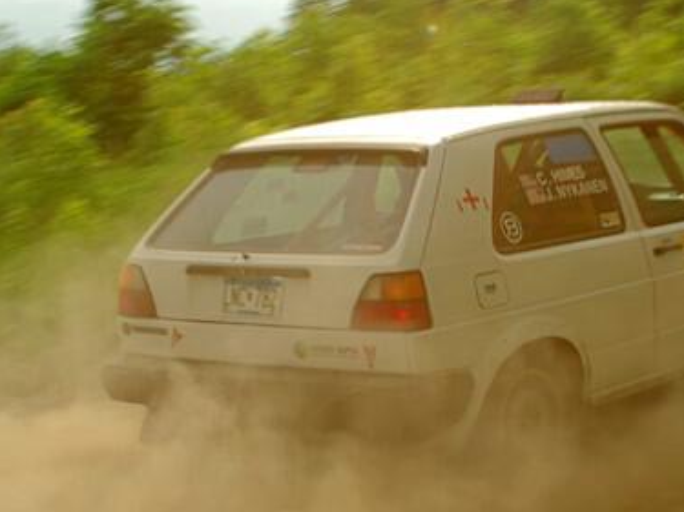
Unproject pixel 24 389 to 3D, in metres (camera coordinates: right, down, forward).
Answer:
(-1.86, 0.78, 9.29)

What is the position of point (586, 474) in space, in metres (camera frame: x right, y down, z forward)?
(1.03, 0.92, 6.51)

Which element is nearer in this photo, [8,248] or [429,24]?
[8,248]

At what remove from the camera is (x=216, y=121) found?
1665 cm

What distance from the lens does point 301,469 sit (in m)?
5.99

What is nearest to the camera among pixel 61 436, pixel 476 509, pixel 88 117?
pixel 476 509

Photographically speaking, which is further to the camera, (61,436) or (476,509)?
(61,436)

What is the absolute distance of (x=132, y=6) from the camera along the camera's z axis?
17.9 m

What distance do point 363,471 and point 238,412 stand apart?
56 cm

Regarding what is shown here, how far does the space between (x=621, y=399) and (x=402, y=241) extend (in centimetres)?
147

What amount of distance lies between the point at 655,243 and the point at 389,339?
5.28ft

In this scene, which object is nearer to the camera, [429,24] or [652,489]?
[652,489]

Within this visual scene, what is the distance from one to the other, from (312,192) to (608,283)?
4.25 feet

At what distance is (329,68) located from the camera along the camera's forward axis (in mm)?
18909

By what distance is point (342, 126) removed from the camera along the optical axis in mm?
6757

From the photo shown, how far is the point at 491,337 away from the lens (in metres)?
5.98

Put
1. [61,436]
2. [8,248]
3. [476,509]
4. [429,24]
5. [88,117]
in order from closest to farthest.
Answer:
[476,509]
[61,436]
[8,248]
[88,117]
[429,24]

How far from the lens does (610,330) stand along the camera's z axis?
6.49 metres

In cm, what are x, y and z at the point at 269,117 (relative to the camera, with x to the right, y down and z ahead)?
(-80, -152, 1725)

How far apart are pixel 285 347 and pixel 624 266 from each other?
157 centimetres

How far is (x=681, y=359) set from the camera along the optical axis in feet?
22.6

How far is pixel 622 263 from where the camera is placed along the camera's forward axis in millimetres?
6570

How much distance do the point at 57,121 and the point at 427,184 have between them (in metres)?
9.00
